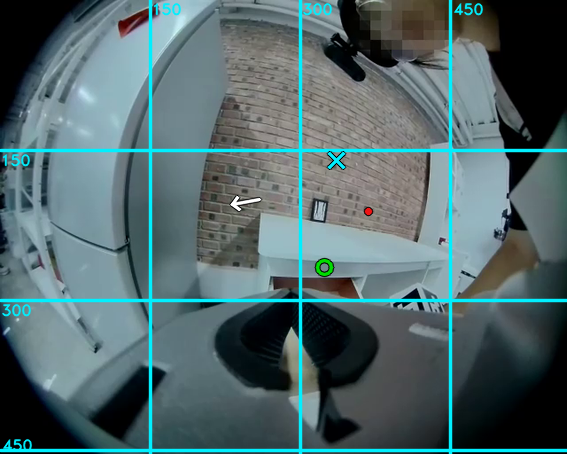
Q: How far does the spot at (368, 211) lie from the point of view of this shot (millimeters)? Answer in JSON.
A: {"value_mm": 1002}
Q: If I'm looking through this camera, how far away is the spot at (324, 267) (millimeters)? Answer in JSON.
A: {"value_mm": 332}
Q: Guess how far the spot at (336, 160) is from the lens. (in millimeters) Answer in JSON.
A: {"value_mm": 858}
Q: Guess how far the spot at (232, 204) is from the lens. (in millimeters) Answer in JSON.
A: {"value_mm": 773}
